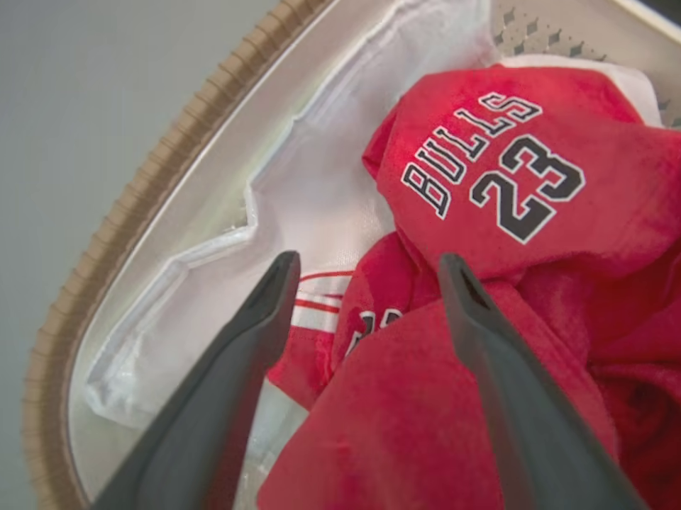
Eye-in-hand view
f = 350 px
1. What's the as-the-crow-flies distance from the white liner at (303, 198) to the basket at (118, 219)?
Around 8.6 cm, point to point.
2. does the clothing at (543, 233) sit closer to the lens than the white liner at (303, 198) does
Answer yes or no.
yes
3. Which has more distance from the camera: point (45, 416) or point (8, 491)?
Point (8, 491) is deeper.
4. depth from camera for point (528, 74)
The camera is 14.4 cm from point (528, 74).
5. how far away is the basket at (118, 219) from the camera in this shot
Approximately 11.4 cm.
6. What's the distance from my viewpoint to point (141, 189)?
About 11.6 cm.
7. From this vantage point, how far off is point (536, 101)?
Maybe 13.6 cm.
